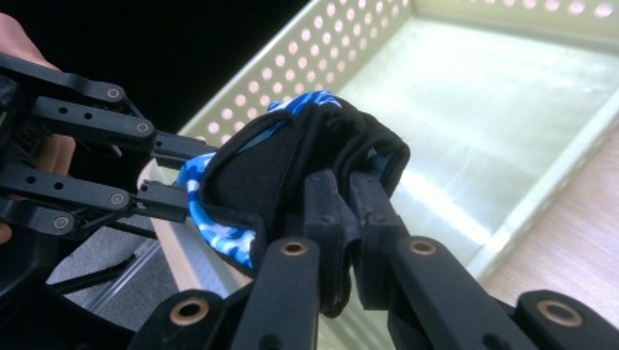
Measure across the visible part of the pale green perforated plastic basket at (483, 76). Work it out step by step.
True size: about 21.6 cm
Edges: (296, 16), (586, 158)
Size in the image = sqrt((586 - 296)^2 + (158 - 16)^2) = 323 px
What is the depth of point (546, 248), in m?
0.17
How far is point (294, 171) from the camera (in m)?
0.11
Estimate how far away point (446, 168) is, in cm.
21.9
